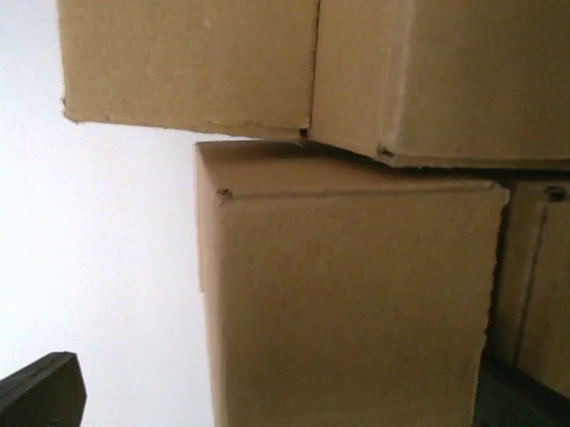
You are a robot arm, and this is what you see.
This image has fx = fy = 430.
Camera-to-spot at 70,23 range in millimeters?
The camera sees the spot at 70,23 at a depth of 94 millimetres.
Need to know if the spot at 311,80 is further from the camera than the spot at 487,159.
Yep
From where the camera sits, does the spot at 179,379 lie nearer than the spot at 454,425?
Nope
Need depth of the spot at 318,217 from the camera. (Unit: millimeters)
The scene depth at the spot at 318,217 is 71 millimetres.
Give me the depth of the spot at 491,97. (Unit: millimeters)
Judging by eye, the spot at 491,97 is 73 millimetres from the camera.
How far do you reckon the spot at 454,425 is from the spot at 311,80 in millimeters?
A straight line from the spot at 454,425 to the spot at 311,80 would be 86 millimetres long.
What is the distance between the spot at 70,23 and the spot at 179,379, measured point to point in millimeters?
The Euclidean distance from the spot at 70,23 to the spot at 179,379 measures 418 millimetres.
